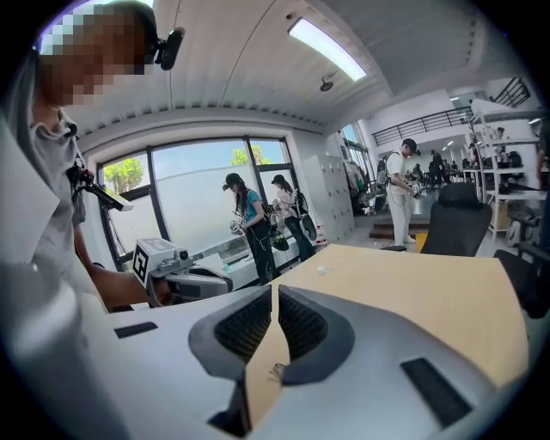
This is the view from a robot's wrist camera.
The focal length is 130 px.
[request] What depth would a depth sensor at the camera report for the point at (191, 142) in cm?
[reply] 185 cm
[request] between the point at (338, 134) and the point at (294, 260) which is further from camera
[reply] the point at (338, 134)
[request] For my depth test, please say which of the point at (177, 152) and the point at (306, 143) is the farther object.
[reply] the point at (306, 143)
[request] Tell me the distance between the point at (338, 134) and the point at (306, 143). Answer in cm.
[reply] 186 cm
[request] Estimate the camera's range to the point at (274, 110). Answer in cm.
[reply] 211 cm
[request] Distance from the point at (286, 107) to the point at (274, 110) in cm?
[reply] 24 cm
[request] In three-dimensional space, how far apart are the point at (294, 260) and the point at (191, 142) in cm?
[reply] 291 cm
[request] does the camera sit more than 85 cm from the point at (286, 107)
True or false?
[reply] true
